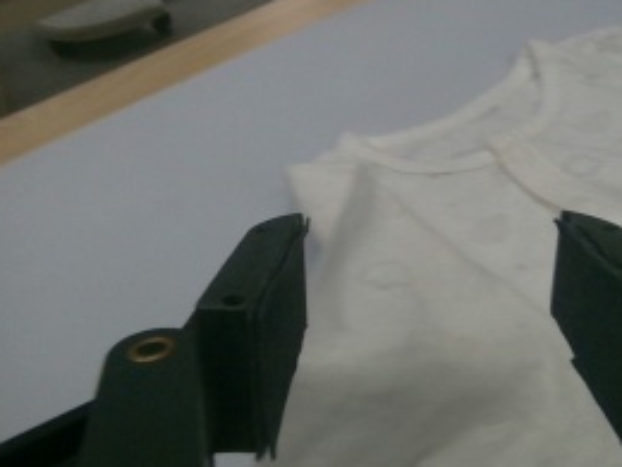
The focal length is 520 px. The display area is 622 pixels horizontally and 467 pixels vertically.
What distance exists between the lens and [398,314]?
194 mm

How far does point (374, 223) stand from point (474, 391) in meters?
0.089

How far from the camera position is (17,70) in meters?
1.753

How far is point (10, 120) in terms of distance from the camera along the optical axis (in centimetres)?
39.9

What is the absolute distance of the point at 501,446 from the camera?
15.2 centimetres

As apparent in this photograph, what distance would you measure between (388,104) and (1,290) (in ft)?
0.690

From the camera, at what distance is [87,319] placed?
23.4cm

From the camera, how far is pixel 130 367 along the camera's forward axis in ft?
0.216

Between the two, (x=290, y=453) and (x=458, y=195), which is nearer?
(x=290, y=453)

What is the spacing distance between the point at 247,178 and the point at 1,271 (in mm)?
124

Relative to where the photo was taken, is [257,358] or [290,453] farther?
[290,453]

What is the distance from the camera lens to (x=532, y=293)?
0.185 metres

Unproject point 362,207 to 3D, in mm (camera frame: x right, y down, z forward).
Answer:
(24, -12, 233)

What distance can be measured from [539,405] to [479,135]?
139 millimetres

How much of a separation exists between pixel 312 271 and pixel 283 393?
0.443 ft

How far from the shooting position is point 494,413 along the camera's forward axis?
0.156 metres

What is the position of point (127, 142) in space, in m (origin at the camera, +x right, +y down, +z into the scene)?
(-0.104, -0.053, 0.313)

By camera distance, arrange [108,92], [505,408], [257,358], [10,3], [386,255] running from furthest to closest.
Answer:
[10,3], [108,92], [386,255], [505,408], [257,358]

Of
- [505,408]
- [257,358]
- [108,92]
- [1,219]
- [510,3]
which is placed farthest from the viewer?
[108,92]

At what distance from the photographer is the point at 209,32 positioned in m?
0.425

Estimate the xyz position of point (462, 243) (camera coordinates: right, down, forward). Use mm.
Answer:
(63, 4, 208)

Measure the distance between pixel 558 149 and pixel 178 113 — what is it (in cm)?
21.7

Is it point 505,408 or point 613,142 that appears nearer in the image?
point 505,408
